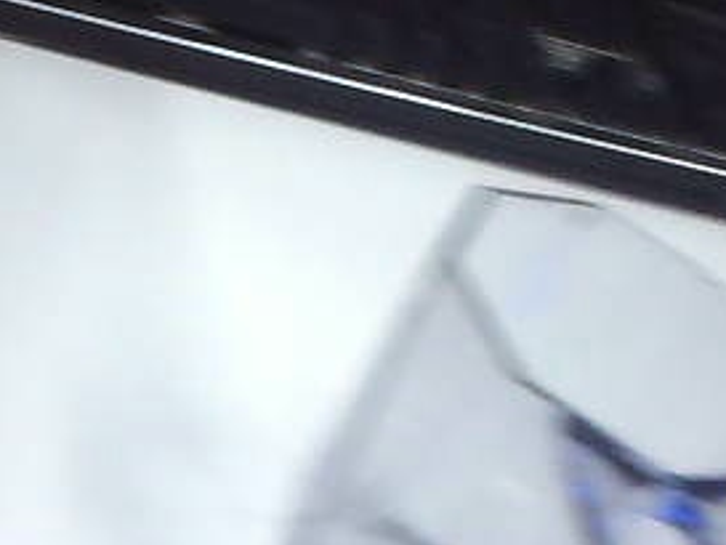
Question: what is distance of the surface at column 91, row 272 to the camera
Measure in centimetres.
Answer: 34.1 centimeters.

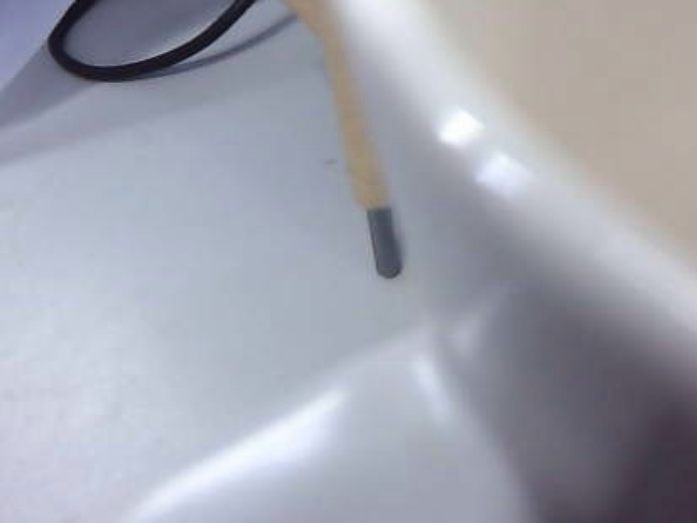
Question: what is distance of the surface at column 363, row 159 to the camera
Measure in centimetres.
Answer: 16.1 centimeters.

